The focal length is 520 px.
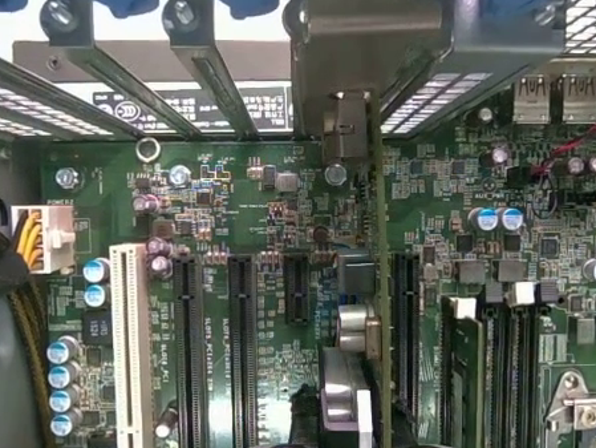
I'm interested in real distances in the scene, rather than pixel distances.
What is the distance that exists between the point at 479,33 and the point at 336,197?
4.45 inches

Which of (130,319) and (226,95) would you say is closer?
(226,95)

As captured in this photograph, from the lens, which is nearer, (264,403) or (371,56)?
(371,56)

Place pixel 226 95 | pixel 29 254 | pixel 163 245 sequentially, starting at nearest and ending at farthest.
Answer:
1. pixel 226 95
2. pixel 29 254
3. pixel 163 245

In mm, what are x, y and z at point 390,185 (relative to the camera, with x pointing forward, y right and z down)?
(199, 35, -15)

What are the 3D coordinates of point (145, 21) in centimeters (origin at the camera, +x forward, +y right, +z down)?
(8.9, -2.5, -3.4)

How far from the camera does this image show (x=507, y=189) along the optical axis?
0.648ft

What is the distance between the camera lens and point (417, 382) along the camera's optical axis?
19.6 cm

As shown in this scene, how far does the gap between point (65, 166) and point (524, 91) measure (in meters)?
0.17

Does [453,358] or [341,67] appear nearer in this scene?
[341,67]

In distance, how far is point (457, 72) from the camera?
0.10 metres

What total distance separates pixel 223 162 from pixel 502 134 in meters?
0.11

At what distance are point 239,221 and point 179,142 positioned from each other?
0.04 metres

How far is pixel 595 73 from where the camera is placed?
174mm

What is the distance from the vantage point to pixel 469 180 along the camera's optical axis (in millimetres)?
198

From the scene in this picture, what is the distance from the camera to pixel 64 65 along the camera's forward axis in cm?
10.7

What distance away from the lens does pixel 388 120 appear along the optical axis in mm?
160

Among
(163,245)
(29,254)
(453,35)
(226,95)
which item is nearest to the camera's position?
(453,35)

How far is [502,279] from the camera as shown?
19.5cm

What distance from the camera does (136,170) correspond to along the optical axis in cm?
19.8

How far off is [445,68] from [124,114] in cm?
9.7

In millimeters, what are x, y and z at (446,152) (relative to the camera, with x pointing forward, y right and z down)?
(198, 57, -27)

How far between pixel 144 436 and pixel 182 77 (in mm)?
135
